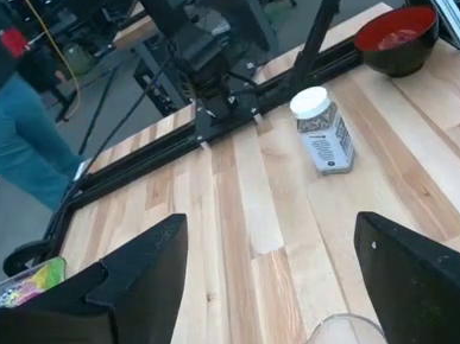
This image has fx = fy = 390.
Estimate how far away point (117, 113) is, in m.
3.660
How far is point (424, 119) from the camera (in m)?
0.489
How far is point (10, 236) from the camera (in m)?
2.997
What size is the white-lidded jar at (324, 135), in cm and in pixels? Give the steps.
True size: about 11.5 cm
Endpoints: (305, 89), (340, 172)
Size in pixels = sqrt((340 - 305)^2 + (172 - 89)^2) = 90 px
